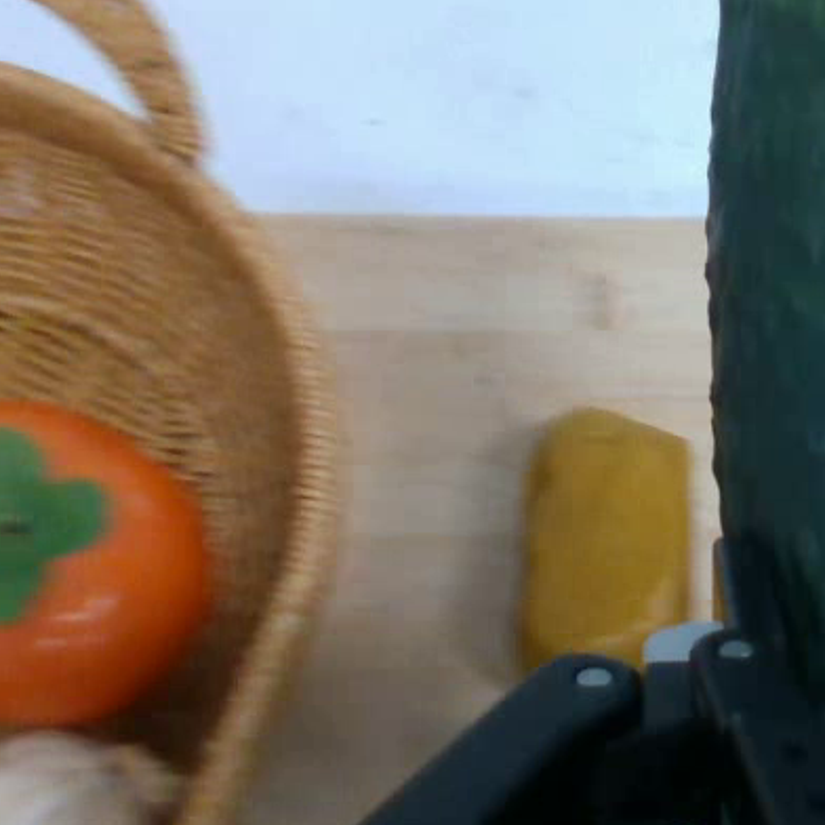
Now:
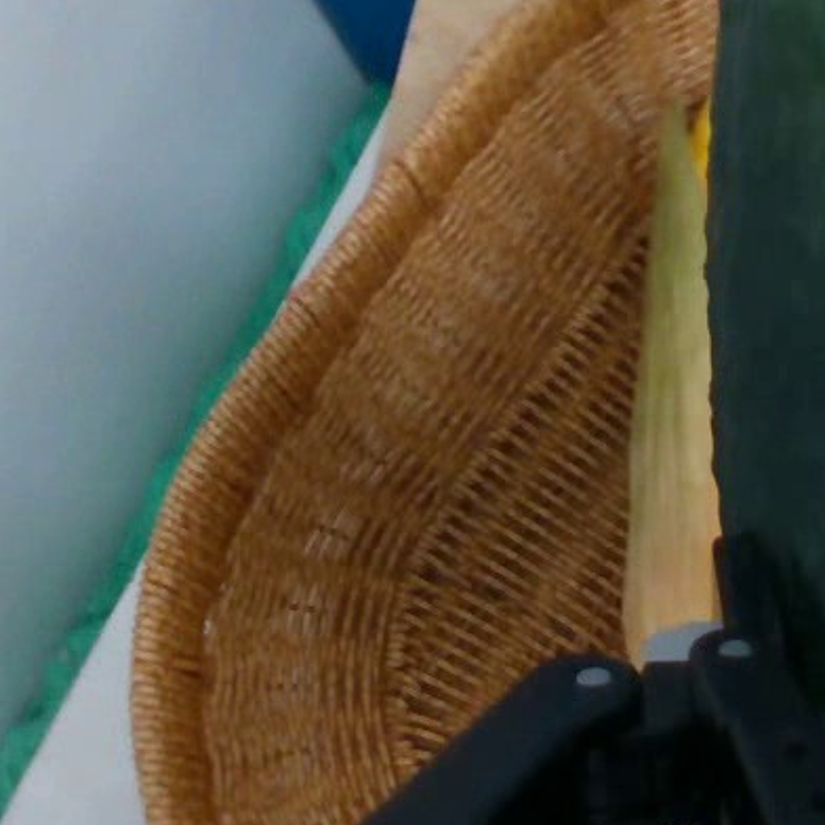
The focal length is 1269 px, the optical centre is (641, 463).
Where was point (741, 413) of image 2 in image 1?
moved
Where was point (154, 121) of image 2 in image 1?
out of view
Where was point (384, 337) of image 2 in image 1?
out of view
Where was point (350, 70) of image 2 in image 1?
out of view
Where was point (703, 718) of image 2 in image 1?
on the gripper
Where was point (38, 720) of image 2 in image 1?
out of view
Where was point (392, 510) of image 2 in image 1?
out of view
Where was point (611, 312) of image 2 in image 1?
out of view
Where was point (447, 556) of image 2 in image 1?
out of view
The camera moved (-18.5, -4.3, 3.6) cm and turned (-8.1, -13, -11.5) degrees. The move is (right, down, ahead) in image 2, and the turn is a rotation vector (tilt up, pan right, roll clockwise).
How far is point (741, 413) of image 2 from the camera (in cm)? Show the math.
In image 1: it moved, so can't triangulate
Estimated depth: about 18.6 cm
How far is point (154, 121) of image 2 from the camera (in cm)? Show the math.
In image 1: out of view, so can't triangulate
Estimated depth: about 63.0 cm
